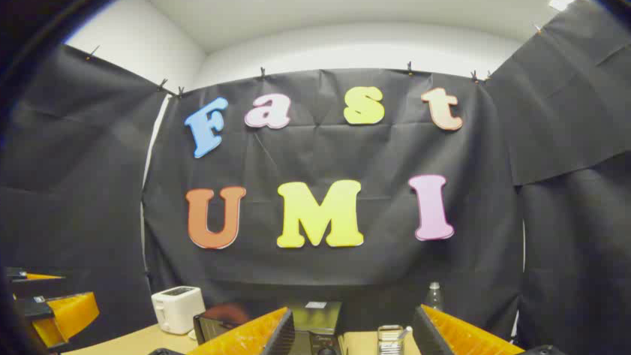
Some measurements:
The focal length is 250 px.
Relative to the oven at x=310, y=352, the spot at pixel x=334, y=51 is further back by 153 cm.
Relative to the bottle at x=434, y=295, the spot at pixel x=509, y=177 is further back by 26 cm.
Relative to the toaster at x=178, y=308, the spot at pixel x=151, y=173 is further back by 54 cm.
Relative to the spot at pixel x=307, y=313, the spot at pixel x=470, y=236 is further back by 33 cm.
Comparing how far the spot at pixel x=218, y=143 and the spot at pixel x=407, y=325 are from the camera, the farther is the spot at pixel x=218, y=143.
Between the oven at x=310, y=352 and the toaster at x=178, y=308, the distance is 53 cm.
